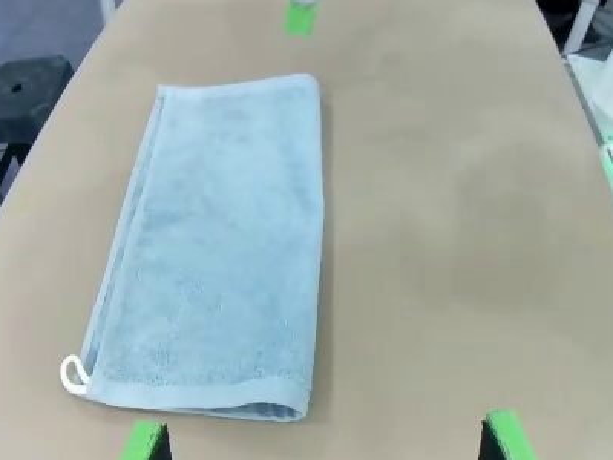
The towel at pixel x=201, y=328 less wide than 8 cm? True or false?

false

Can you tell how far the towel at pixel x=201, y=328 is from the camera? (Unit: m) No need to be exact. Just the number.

0.41

